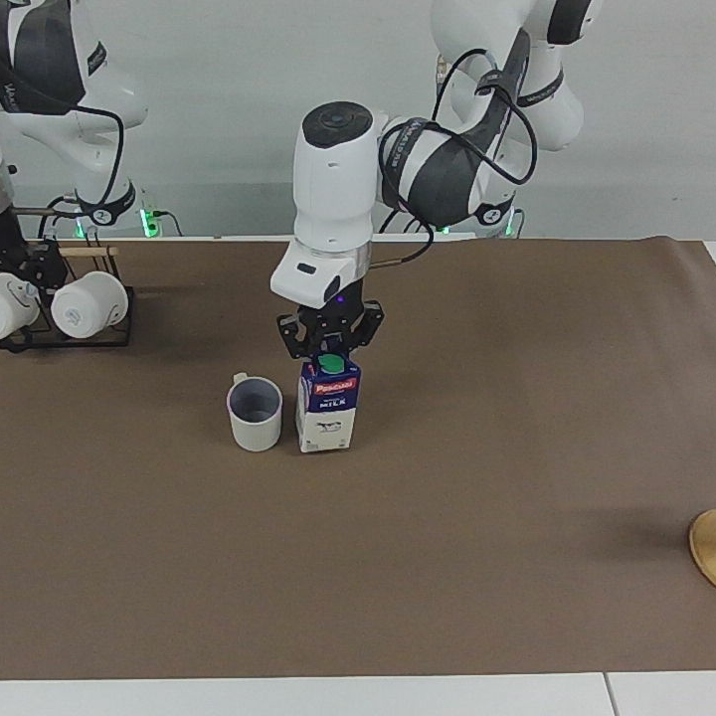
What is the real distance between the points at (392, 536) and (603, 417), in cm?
42.1
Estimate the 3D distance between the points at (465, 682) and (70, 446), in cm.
66.6
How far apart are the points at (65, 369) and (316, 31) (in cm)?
105.6
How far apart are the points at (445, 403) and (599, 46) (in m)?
1.180
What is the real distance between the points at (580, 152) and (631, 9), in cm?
41.9
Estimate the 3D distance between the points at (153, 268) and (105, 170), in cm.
21.8
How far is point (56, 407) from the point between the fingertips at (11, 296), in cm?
28.5
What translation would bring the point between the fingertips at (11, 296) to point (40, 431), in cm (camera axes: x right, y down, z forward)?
-5.0, 19.5, 20.4
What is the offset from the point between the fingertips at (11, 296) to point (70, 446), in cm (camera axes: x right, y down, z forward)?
0.3, 21.7, 18.9
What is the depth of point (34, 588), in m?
0.840
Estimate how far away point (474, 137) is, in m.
0.618
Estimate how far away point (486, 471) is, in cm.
95.6
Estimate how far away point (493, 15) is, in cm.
68.0
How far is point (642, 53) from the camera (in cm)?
160.5
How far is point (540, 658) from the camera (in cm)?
79.6
